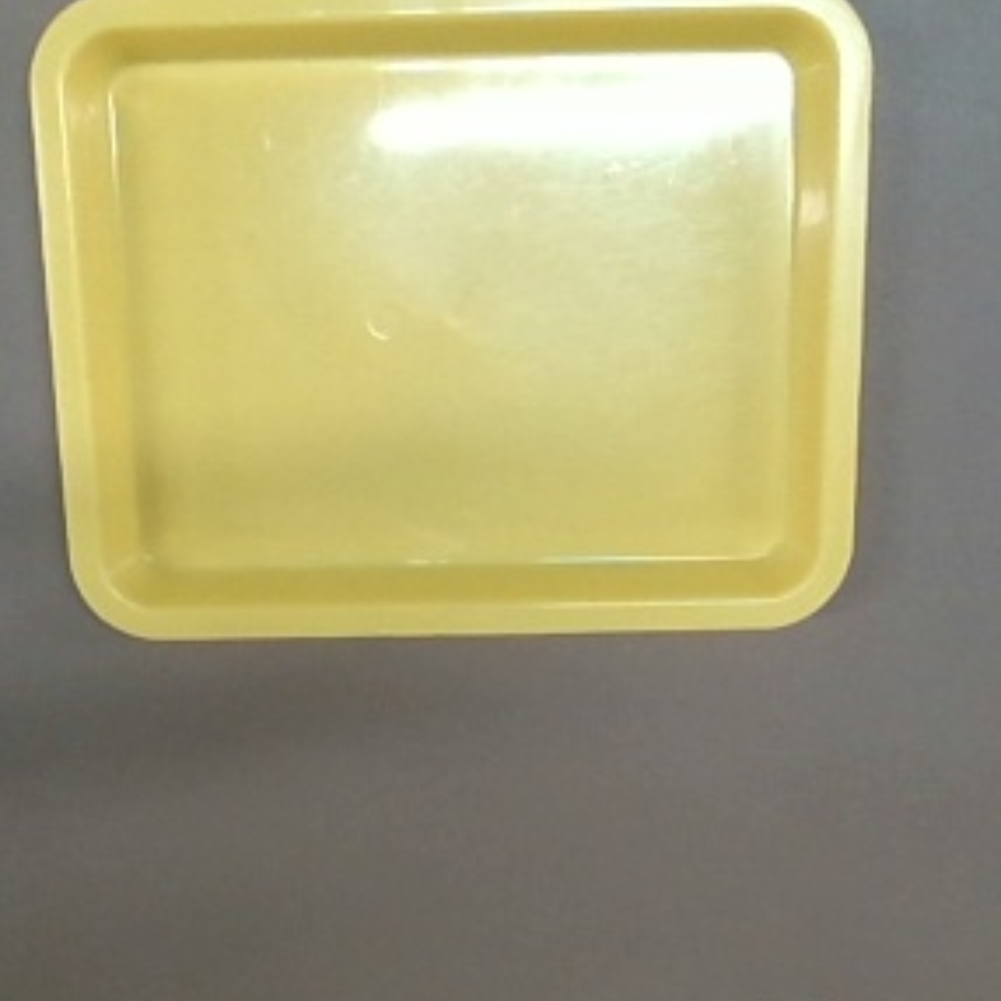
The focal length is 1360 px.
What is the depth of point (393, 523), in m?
0.597
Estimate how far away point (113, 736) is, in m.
0.620
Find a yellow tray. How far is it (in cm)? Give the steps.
Position in the image: (453, 281)
Edge pixels: (51, 316), (860, 299)
Size in pixels = sqrt((860 - 51)^2 + (316 - 299)^2) = 809 px
Actual size ≈ 32.9 cm
Depth = focal length * actual size / size in pixels = 1360 * 32.9 / 809 = 55.3 cm
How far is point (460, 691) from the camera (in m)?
0.610
